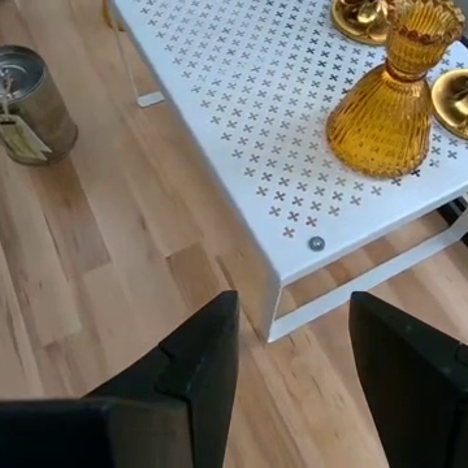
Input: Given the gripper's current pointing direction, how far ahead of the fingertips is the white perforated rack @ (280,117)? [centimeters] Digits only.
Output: 20.5
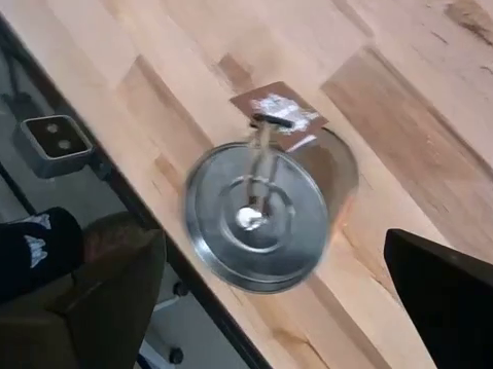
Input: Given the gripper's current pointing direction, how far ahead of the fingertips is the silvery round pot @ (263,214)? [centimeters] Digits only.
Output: 4.7
